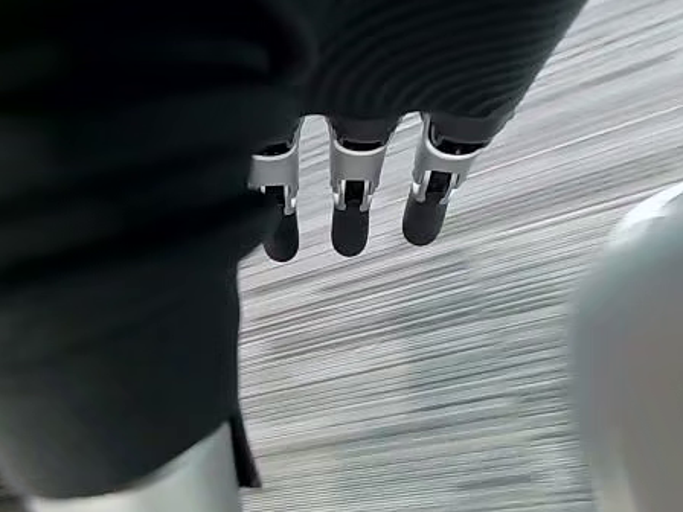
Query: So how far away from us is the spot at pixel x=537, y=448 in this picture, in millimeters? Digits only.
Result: 520
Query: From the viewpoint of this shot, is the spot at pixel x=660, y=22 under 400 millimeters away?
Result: no
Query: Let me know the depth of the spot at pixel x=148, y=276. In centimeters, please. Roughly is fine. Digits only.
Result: 5
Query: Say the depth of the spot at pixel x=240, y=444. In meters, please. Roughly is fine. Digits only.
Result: 0.08
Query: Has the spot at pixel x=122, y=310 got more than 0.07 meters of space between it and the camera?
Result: no
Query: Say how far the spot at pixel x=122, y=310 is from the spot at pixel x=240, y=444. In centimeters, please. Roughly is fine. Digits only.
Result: 4
